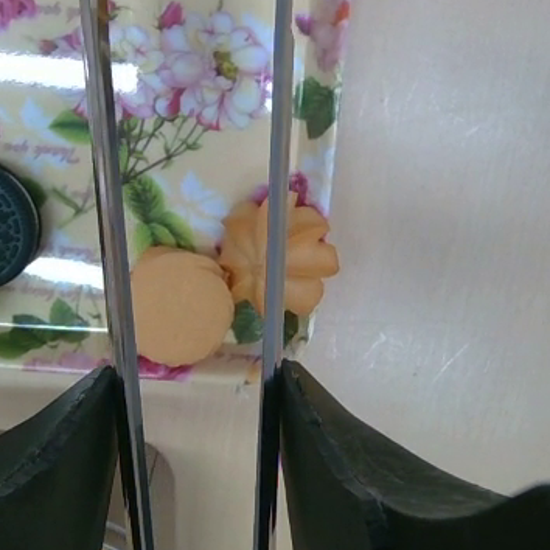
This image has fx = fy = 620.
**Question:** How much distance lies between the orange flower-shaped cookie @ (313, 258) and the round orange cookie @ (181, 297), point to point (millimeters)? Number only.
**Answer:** 46

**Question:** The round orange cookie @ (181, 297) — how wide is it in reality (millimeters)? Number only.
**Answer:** 34

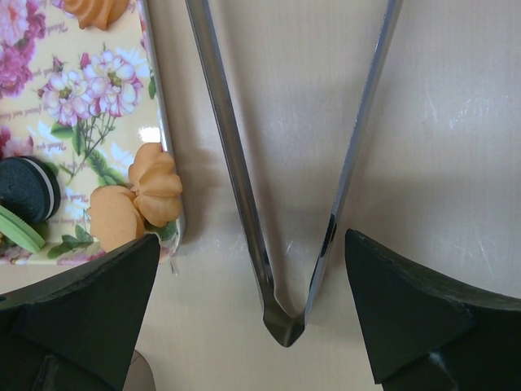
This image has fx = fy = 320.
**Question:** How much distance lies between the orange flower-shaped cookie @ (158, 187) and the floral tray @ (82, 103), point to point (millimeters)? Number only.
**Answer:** 82

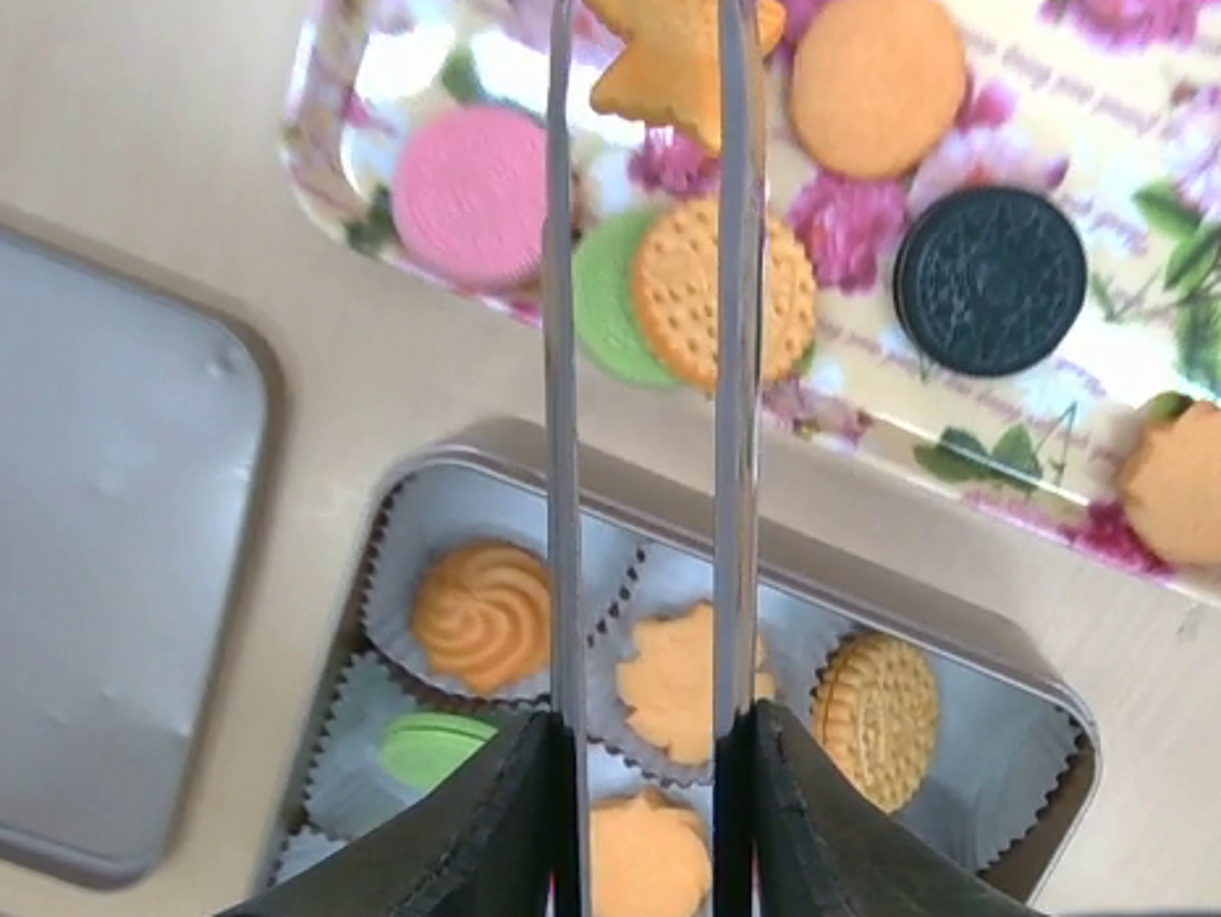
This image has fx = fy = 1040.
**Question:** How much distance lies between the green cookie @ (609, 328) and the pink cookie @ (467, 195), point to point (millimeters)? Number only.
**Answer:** 49

